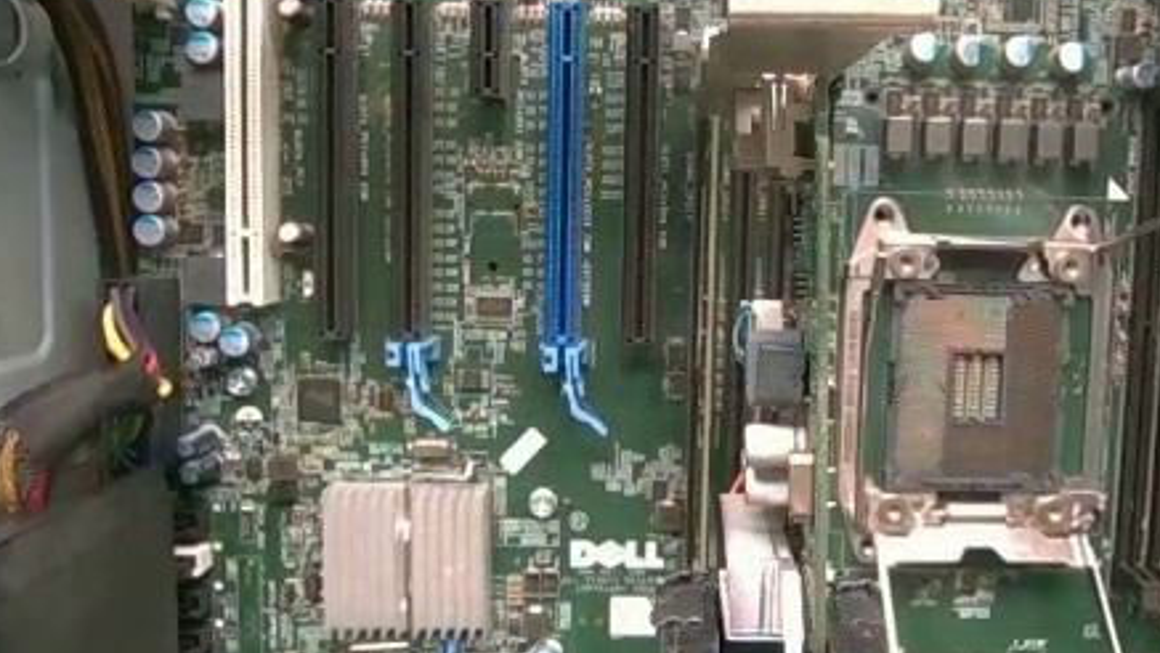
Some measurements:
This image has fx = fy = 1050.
Query: Measure the width of the empty CPU socket from the image.
A) 5 centimetres B) 2 centimetres C) 1 centimetre D) 10 centimetres
Result: A
Query: If you stretched a string from the green motherboard at pixel (500, 330) straight to the empty CPU socket at pixel (975, 364), how long would it be?
A) 7 centimetres B) 13 centimetres C) 4 centimetres
Result: B
Query: distance from camera to the green motherboard?
A) 47 centimetres B) 29 centimetres
Result: B
